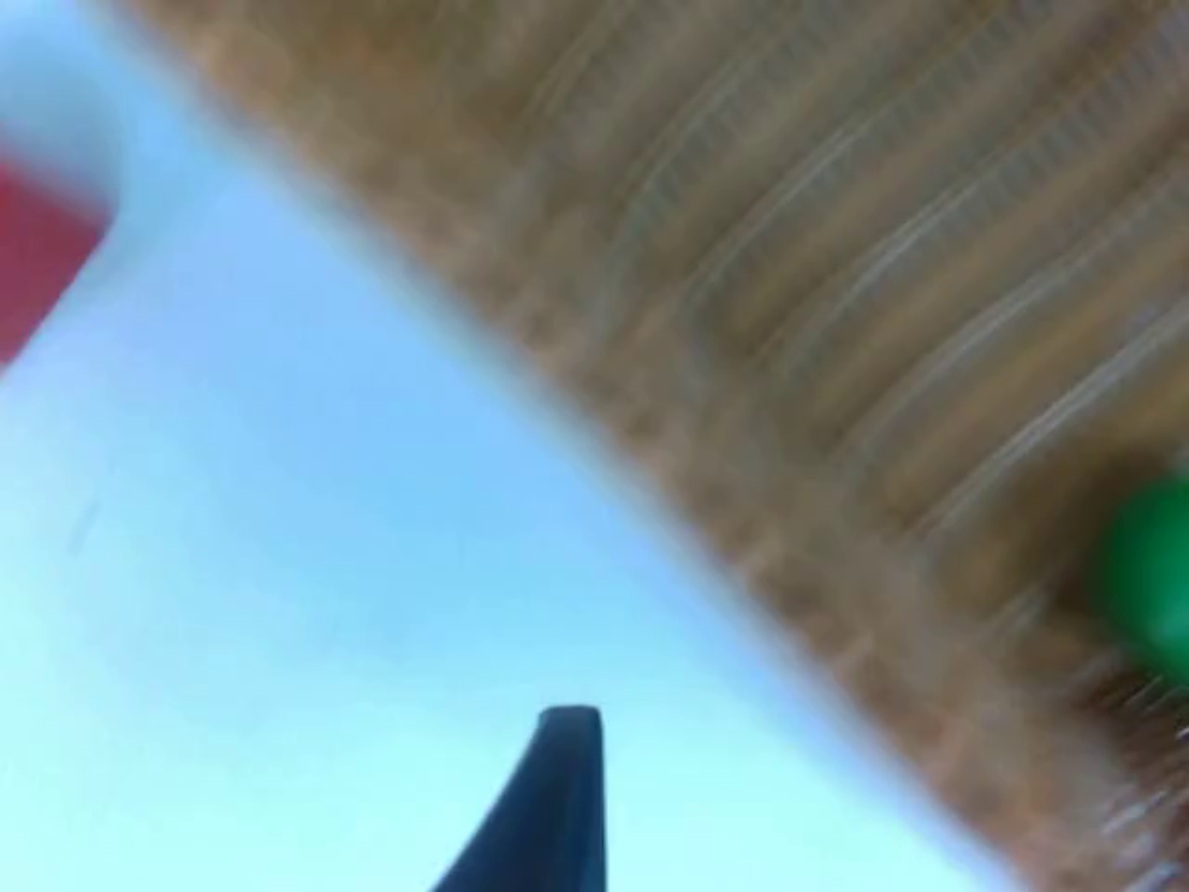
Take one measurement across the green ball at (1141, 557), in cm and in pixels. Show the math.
True size ~ 3.4 cm
Opposite edges: (1141, 489), (1141, 662)
Apparent size = 662 - 489 = 173 px
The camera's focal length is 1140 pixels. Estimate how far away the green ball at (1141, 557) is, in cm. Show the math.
Depth = focal length * true size / apparent size = 1140 * 3.4 / 173 = 22.4 cm
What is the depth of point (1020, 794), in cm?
21.8
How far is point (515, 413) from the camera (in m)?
0.26
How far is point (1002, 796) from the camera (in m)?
0.22
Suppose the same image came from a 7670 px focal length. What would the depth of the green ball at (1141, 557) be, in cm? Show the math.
Depth = focal length * true size / apparent size = 7670 * 3.4 / 173 = 150.7 cm
